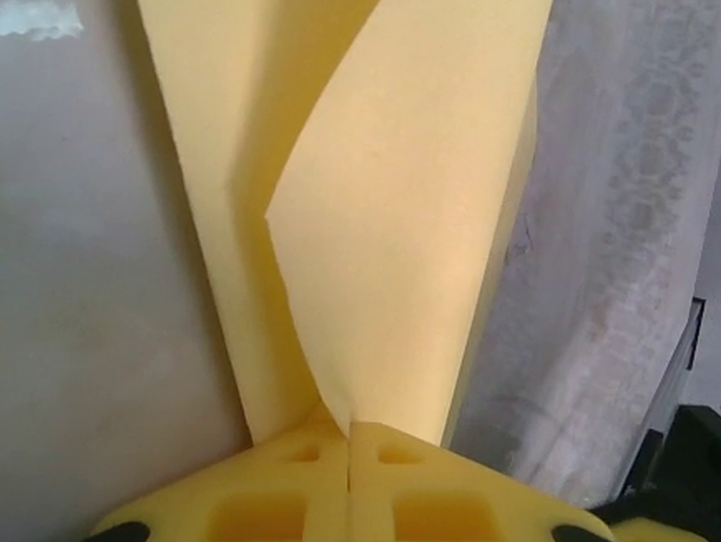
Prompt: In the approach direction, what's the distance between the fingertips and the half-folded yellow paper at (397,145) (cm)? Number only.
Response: 1.5

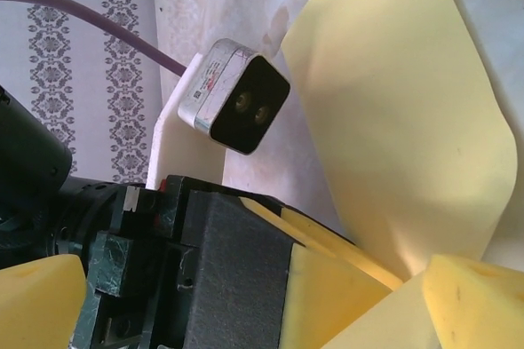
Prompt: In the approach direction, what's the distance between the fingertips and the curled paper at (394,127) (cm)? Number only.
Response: 6.1

